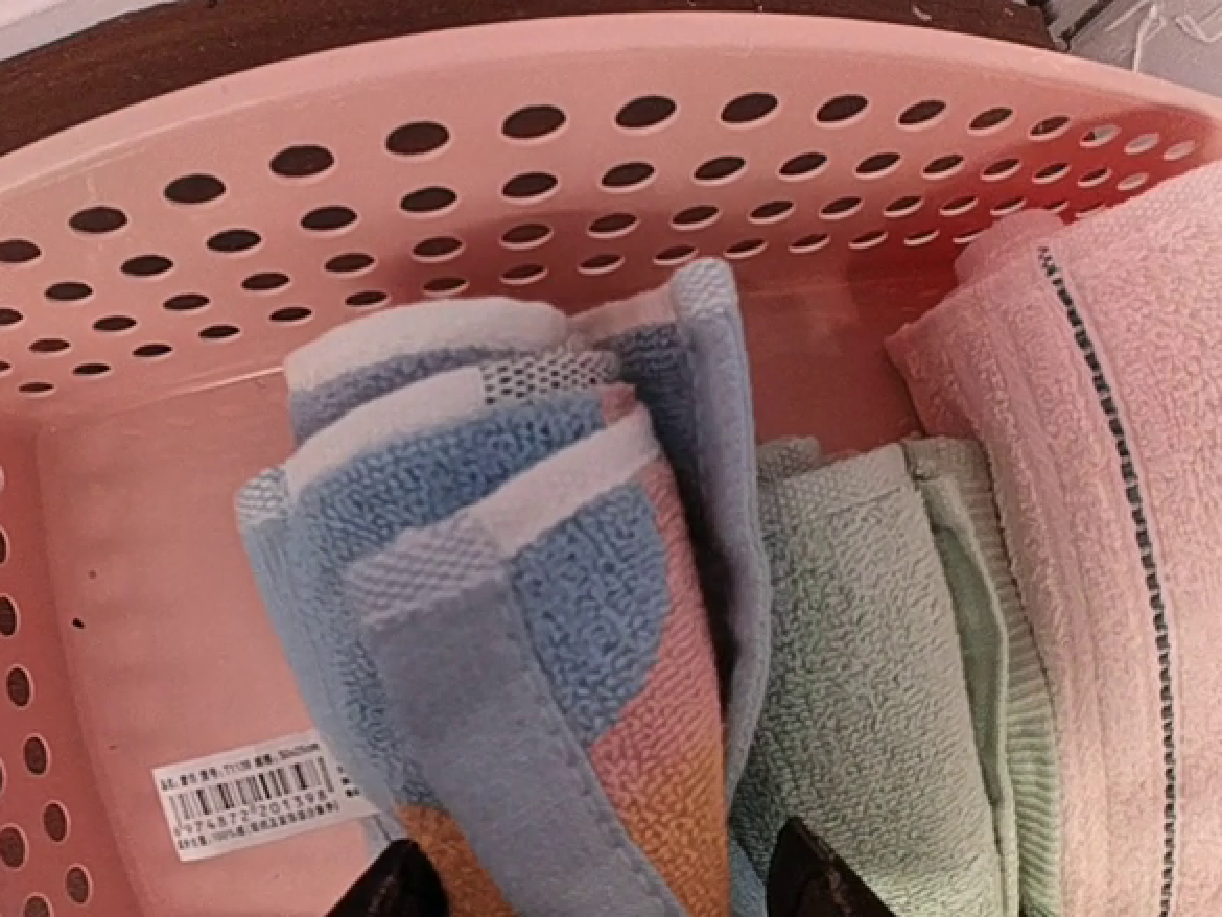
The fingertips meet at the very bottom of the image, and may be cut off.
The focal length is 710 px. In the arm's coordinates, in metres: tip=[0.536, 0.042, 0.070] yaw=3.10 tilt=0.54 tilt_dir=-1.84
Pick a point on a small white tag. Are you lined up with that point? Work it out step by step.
Small white tag: pixel (268, 792)
Spot straight below the gripper: (608, 876)
Error right in the image ≈ -0.068 m
Error up in the image ≈ -0.004 m
Image right, in the arm's axes = (cos(yaw), sin(yaw)) = (cos(3.10), sin(3.10)) = (-0.999, 0.042)
Image up, in the arm's axes = (-sin(yaw), cos(yaw)) = (-0.042, -0.999)
Move = error right × image right + error up × image up = -0.068 × (-0.999, 0.042) + (-0.004) × (-0.042, -0.999) = (0.068, 0.001) m
Target = tip + move = (0.536, 0.042) + (0.068, 0.001) = (0.604, 0.043) m
Distance to move = √(0.068² + 0.001²) = 0.068 m
Lined up (within 0.02 m)? 0.068 ≥ 0.02, so no
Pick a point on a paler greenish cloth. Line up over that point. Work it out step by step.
Paler greenish cloth: pixel (1007, 673)
Spot straight below the gripper: (608, 876)
Error right in the image ≈ 0.074 m
Error up in the image ≈ 0.023 m
Image right, in the arm's axes = (cos(yaw), sin(yaw)) = (cos(3.10), sin(3.10)) = (-0.999, 0.042)
Image up, in the arm's axes = (-sin(yaw), cos(yaw)) = (-0.042, -0.999)
Move = error right × image right + error up × image up = 0.074 × (-0.999, 0.042) + 0.023 × (-0.042, -0.999) = (-0.075, -0.020) m
Target = tip + move = (0.536, 0.042) + (-0.075, -0.020) = (0.461, 0.022) m
Distance to move = √((-0.075)² + (-0.020)²) = 0.078 m
Lined up before the move (within 0.02 m)? 0.078 ≥ 0.02, so no
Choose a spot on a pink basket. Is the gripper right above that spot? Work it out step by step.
Pink basket: pixel (124, 276)
Spot straight below the gripper: (608, 876)
Error right in the image ≈ -0.074 m
Error up in the image ≈ 0.088 m
Image right, in the arm's axes = (cos(yaw), sin(yaw)) = (cos(3.10), sin(3.10)) = (-0.999, 0.042)
Image up, in the arm's axes = (-sin(yaw), cos(yaw)) = (-0.042, -0.999)
Move = error right × image right + error up × image up = -0.074 × (-0.999, 0.042) + 0.088 × (-0.042, -0.999) = (0.070, -0.091) m
Target = tip + move = (0.536, 0.042) + (0.070, -0.091) = (0.606, -0.049) m
Distance to move = √(0.070² + (-0.091)²) = 0.115 m
Lined up (within 0.02 m)? 0.115 ≥ 0.02, so no
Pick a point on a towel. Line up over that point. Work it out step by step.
Towel: pixel (1091, 349)
Spot straight below the gripper: (608, 876)
Error right in the image ≈ 0.075 m
Error up in the image ≈ 0.075 m
Image right, in the arm's axes = (cos(yaw), sin(yaw)) = (cos(3.10), sin(3.10)) = (-0.999, 0.042)
Image up, in the arm's axes = (-sin(yaw), cos(yaw)) = (-0.042, -0.999)
Move = error right × image right + error up × image up = 0.075 × (-0.999, 0.042) + 0.075 × (-0.042, -0.999) = (-0.078, -0.072) m
Target = tip + move = (0.536, 0.042) + (-0.078, -0.072) = (0.458, -0.030) m
Distance to move = √((-0.078)² + (-0.072)²) = 0.106 m
Lined up before the move (within 0.02 m)? 0.106 ≥ 0.02, so no
